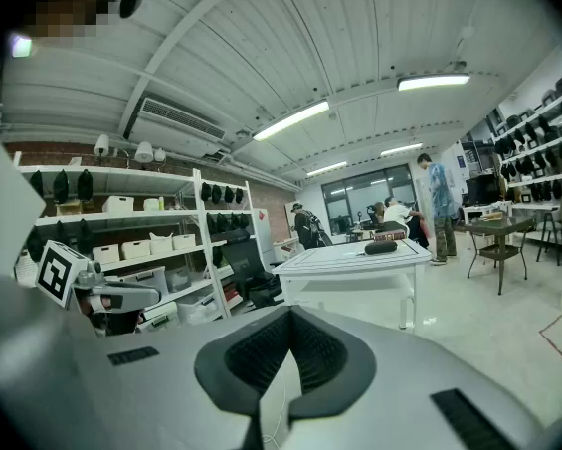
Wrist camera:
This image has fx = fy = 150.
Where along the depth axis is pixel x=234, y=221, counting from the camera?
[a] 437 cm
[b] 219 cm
b

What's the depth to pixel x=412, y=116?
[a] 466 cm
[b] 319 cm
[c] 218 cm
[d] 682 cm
c

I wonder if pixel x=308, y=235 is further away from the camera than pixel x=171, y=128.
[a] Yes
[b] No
a

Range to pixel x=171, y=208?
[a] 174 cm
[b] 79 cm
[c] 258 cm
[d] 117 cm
a

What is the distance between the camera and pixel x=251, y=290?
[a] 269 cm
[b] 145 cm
b

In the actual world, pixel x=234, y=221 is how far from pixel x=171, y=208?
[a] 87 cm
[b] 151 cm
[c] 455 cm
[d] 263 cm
a

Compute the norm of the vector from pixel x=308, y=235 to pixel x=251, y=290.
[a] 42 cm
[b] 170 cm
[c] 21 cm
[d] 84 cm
b

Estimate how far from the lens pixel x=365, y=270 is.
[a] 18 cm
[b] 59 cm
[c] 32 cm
b

